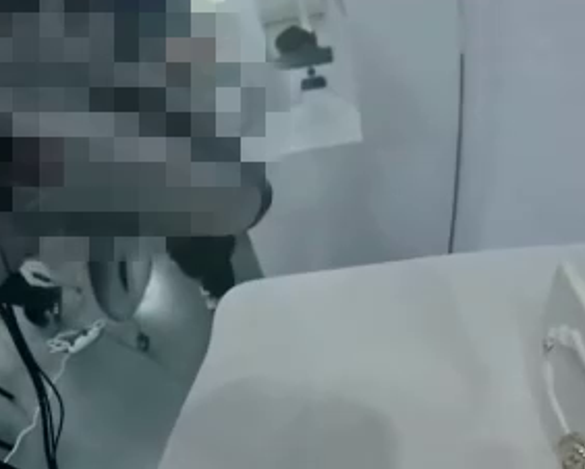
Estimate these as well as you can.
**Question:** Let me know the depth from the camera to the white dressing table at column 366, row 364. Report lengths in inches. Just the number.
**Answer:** 7.5

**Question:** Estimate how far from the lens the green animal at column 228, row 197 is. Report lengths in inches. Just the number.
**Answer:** No green animal in view.

